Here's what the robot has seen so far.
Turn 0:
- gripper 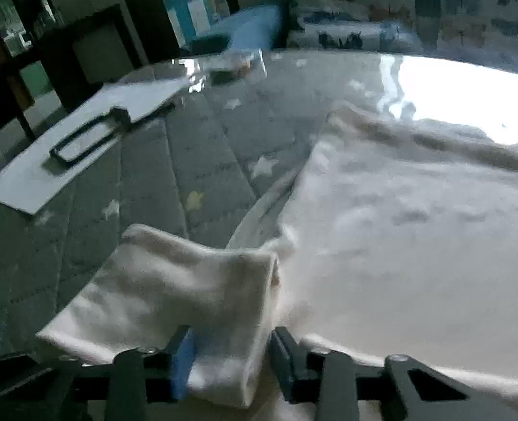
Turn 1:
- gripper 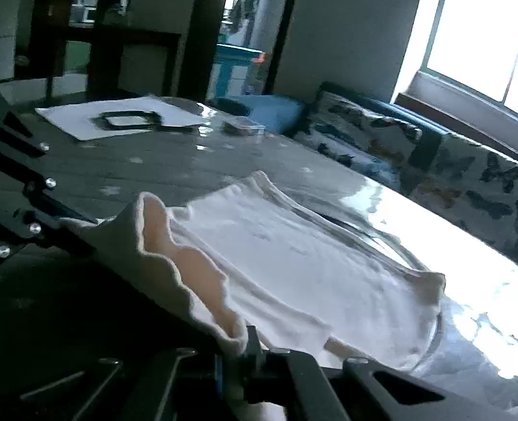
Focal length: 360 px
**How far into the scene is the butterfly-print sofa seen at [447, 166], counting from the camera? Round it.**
64 inches.

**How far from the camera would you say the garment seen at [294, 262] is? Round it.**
14 inches.

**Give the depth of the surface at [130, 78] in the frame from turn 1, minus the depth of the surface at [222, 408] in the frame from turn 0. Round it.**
109 inches.

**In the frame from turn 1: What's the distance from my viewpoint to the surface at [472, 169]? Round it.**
61 inches.

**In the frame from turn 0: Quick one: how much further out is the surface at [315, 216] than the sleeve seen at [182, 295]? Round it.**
2 inches.

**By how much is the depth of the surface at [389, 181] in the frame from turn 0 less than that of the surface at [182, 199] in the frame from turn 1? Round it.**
6 inches.

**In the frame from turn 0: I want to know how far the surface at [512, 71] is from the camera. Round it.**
42 inches.

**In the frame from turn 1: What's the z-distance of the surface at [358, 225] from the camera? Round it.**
18 inches.

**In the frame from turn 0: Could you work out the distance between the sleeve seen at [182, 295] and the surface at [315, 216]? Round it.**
4 inches.

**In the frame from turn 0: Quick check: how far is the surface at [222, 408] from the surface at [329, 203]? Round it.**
6 inches.

